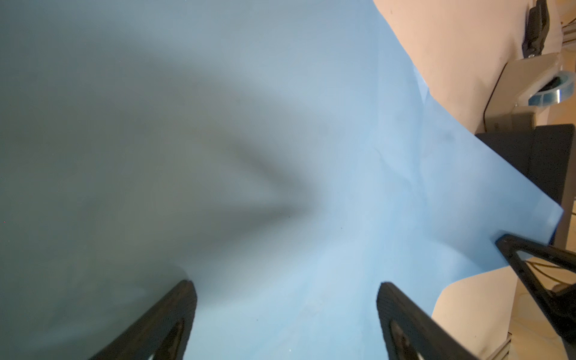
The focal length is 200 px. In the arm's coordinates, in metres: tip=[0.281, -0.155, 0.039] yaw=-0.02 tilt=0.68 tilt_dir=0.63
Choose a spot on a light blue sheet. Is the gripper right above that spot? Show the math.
Light blue sheet: pixel (232, 145)
Going straight down, the gripper lands at: (259, 268)
Error right in the image ≈ -0.015 m
Error up in the image ≈ 0.066 m
Image right, in the arm's axes = (cos(yaw), sin(yaw)) = (cos(-0.02), sin(-0.02)) = (1.000, -0.020)
Image up, in the arm's axes = (-sin(yaw), cos(yaw)) = (0.020, 1.000)
Move = error right × image right + error up × image up = -0.015 × (1.000, -0.020) + 0.066 × (0.020, 1.000) = (-0.014, 0.066) m
Target = tip + move = (0.281, -0.155) + (-0.014, 0.066) = (0.267, -0.089) m
Length of the move = √((-0.014)² + 0.066²) = 0.067 m
Lined up (within 0.02 m)? 0.067 ≥ 0.02, so no
